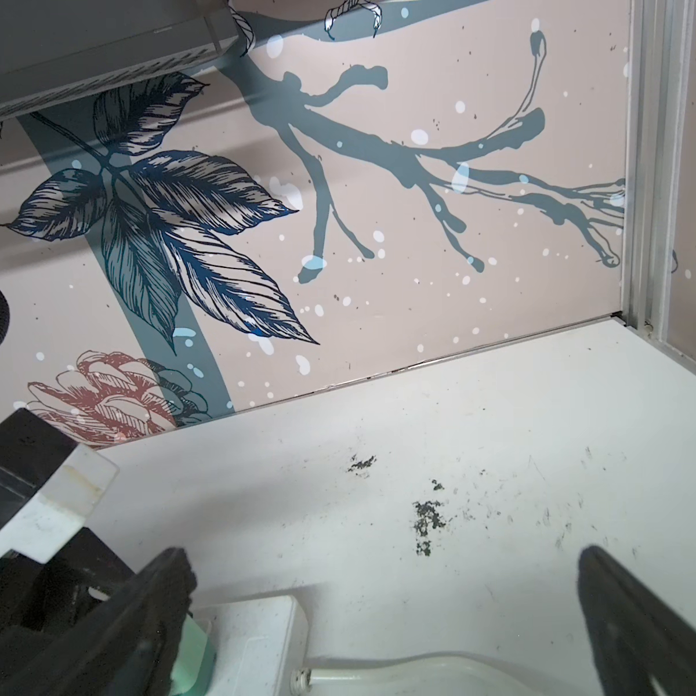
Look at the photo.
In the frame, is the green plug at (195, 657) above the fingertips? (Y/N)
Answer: N
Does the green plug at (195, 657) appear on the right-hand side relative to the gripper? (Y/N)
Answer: N
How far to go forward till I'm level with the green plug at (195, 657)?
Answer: 54 mm
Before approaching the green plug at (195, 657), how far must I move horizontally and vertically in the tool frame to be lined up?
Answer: left 98 mm and down 147 mm
